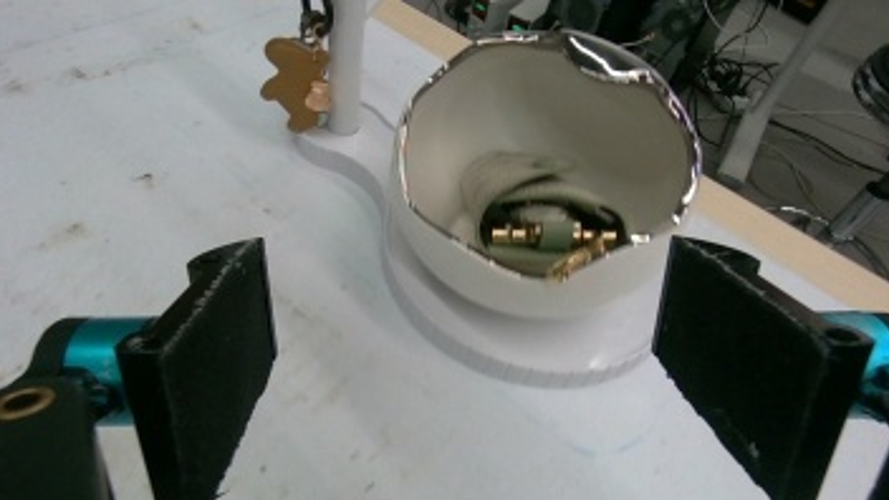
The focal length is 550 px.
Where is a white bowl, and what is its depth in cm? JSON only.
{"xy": [549, 94], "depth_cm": 24.8}
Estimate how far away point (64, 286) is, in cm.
26.4
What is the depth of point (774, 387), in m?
0.081
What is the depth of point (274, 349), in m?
0.114
